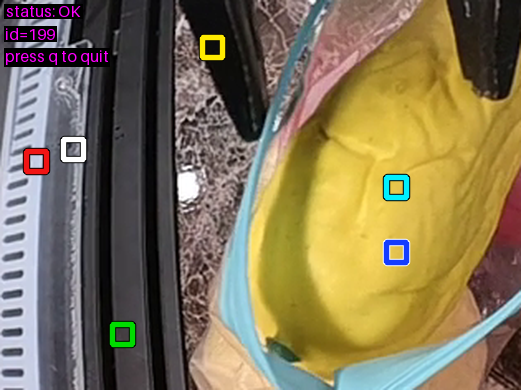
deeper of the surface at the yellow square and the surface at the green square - The surface at the green square.
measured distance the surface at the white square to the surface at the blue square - 25.7 cm.
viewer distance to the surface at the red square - 32.1 cm.
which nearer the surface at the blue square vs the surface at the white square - The surface at the blue square.
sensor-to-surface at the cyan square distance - 8.9 cm.
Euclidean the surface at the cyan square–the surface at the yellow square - 3.6 cm.
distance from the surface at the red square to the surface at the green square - 12.0 cm.
